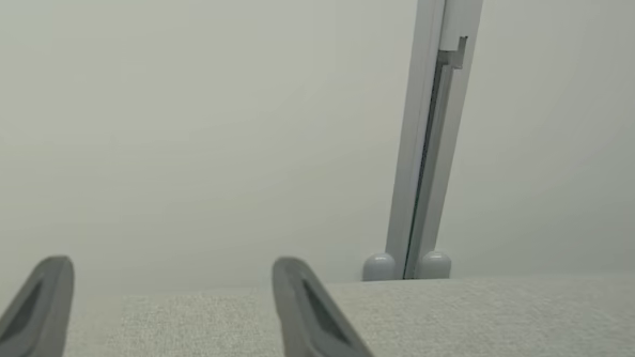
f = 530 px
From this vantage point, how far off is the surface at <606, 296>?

About 39cm

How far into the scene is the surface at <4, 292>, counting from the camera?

About 61cm

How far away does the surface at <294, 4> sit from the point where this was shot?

About 60cm

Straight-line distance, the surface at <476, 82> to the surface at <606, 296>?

About 34cm

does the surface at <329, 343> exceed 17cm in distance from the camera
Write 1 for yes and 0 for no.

0

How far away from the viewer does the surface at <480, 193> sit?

About 73cm

